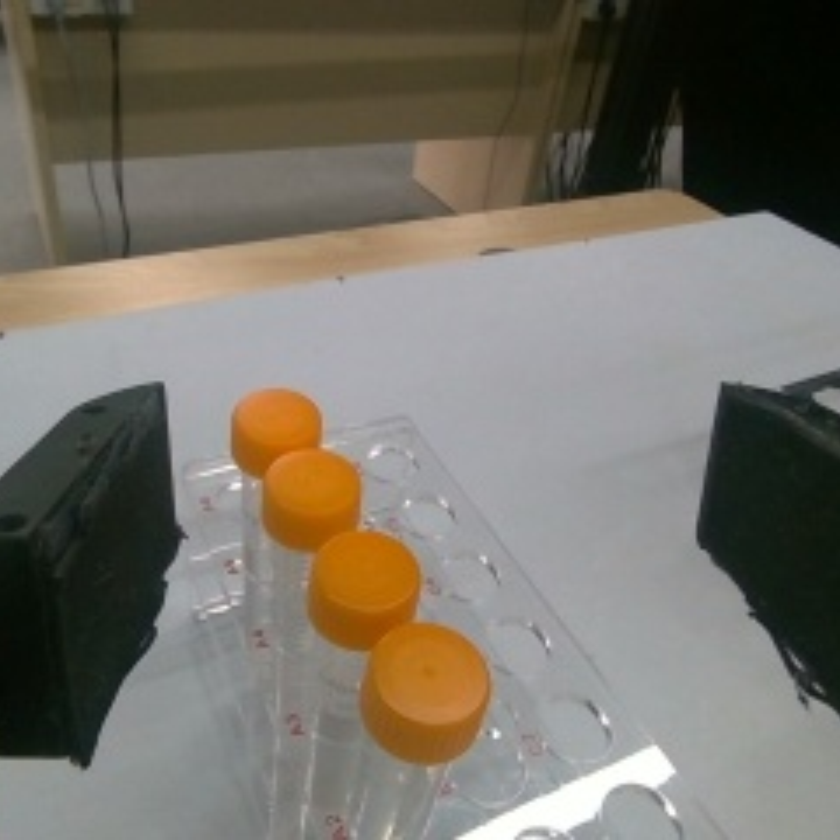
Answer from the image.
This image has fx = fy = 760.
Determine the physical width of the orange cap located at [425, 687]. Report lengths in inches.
approximately 0.8 inches
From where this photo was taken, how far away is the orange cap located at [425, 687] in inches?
approximately 4.8 inches
